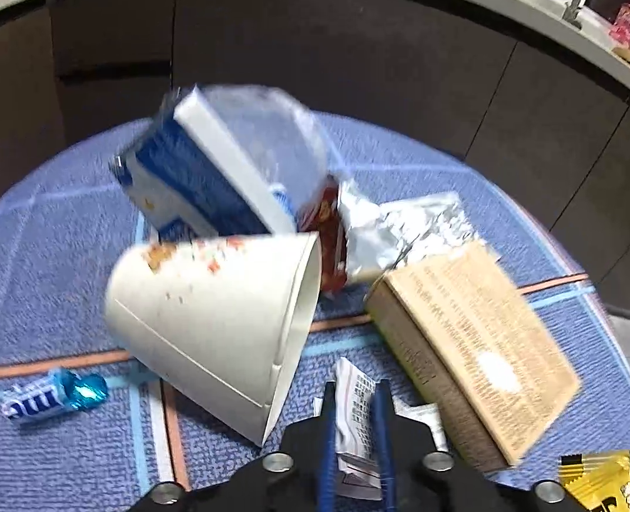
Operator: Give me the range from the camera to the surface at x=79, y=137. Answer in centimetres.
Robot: 79.2
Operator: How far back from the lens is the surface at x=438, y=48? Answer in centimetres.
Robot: 59.8
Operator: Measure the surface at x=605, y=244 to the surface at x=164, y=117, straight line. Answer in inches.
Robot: 46.7
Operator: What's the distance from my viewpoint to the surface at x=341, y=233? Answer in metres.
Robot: 0.171
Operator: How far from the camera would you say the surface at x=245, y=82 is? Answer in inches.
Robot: 27.4
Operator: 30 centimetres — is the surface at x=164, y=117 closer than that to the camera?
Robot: yep
